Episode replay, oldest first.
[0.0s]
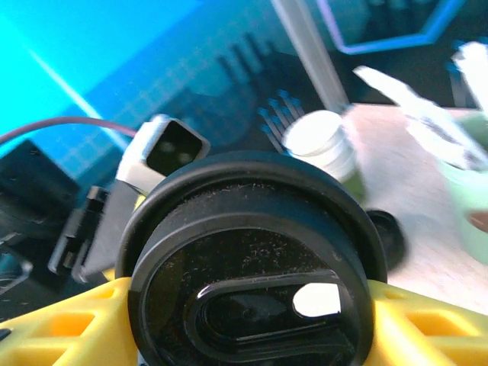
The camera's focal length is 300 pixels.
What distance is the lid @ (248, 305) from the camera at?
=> 86 mm
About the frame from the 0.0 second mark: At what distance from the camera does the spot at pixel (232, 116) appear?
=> 730 mm
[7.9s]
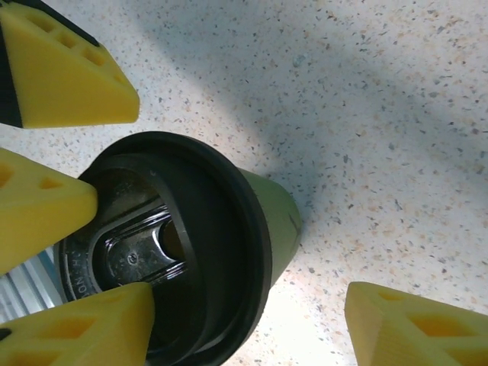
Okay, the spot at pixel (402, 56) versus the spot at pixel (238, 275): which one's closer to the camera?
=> the spot at pixel (238, 275)
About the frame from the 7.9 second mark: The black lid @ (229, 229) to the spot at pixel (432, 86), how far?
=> 147 mm
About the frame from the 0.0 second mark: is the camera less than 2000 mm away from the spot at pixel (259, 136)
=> yep
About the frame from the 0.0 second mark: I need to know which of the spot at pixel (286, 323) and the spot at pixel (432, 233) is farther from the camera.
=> the spot at pixel (432, 233)
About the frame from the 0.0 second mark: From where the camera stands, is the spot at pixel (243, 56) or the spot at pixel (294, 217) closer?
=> the spot at pixel (294, 217)
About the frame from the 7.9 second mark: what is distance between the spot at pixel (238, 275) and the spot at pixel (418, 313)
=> 51 mm
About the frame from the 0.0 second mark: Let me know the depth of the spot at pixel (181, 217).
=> 78 mm
